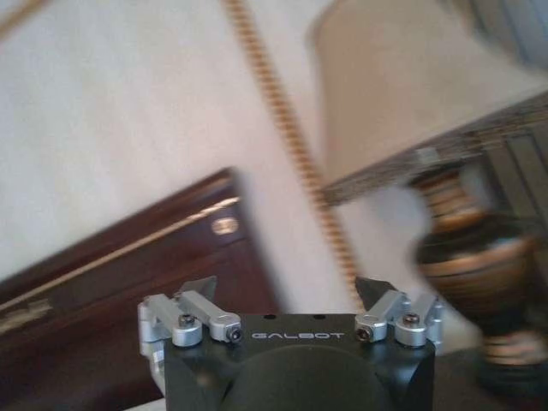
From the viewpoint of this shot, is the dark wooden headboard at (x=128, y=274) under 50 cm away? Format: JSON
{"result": false}

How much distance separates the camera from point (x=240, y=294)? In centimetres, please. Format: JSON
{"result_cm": 94.1}

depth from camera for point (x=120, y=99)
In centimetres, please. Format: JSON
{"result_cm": 106.4}

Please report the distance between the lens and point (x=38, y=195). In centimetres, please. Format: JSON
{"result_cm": 115.2}

